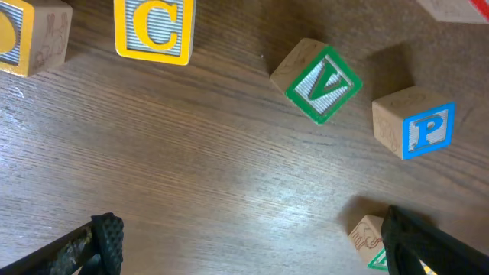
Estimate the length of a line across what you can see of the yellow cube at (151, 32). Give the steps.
Physical size ≈ 3.1 cm
Endpoints: (115, 32), (192, 32)
Apparent size = 192 − 115 = 77 px
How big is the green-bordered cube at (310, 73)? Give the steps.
Physical size ≈ 3.9 cm
Endpoints: (290, 53), (342, 104)
Apparent size = √((342 − 290)² + (104 − 53)²) = 73 px
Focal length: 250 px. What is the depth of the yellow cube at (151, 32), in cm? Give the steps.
Distance from the camera = focal length × physical size ÷ apparent size = 250 × 3.1 ÷ 77 = 10.1 cm
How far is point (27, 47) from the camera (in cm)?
9.7
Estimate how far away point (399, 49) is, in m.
0.15
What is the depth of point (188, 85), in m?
0.14
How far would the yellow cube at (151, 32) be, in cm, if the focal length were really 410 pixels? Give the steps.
Distance from the camera = focal length × physical size ÷ apparent size = 410 × 3.1 ÷ 77 = 16.5 cm
